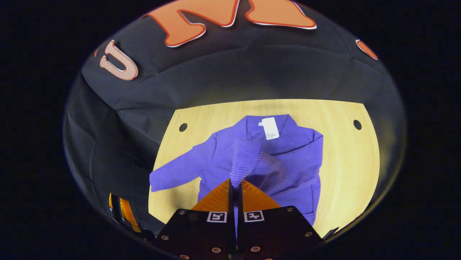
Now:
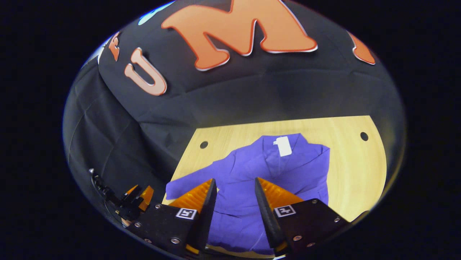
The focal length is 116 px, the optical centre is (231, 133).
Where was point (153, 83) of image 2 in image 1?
[124, 68]
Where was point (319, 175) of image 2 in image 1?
[311, 165]
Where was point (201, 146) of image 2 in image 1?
[181, 129]
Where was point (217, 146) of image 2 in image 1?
[197, 128]
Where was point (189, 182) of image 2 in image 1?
[171, 170]
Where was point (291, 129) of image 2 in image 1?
[278, 109]
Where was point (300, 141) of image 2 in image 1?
[289, 123]
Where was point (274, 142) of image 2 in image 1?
[259, 123]
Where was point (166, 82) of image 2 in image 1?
[137, 65]
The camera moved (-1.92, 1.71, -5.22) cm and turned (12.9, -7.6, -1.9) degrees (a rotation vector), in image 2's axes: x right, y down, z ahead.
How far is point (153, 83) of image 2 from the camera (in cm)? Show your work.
Match in image 1: (124, 68)
Lens distortion: too large to triangulate
Depth ≈ 38.9 cm
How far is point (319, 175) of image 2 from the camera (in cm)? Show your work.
Match in image 1: (311, 165)
Lens distortion: too large to triangulate
Depth ≈ 28.6 cm
